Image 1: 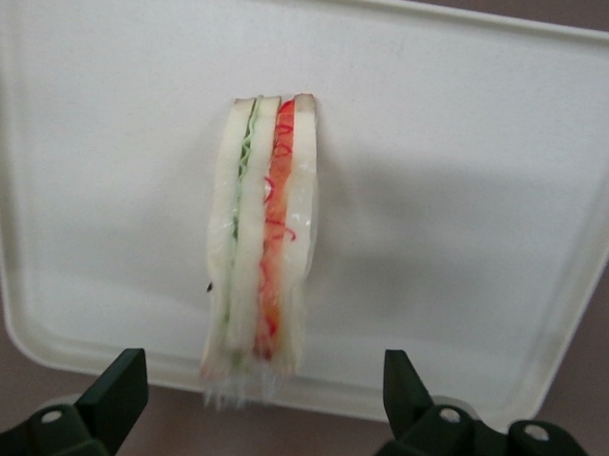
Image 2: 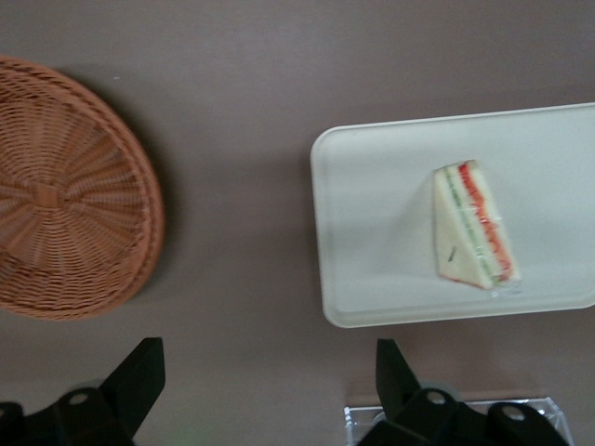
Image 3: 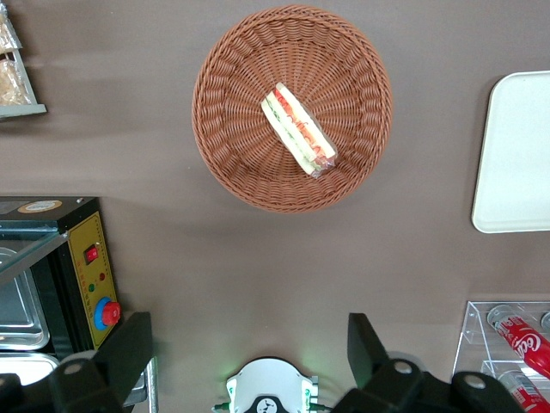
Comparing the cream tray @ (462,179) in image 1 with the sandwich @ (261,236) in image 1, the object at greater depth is the cream tray.
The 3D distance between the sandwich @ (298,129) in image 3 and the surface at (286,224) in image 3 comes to 8 in.
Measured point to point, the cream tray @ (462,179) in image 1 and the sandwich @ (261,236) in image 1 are 5 in apart.
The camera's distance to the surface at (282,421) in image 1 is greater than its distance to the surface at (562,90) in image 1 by 3 in.
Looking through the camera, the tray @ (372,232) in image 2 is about 18 in away.
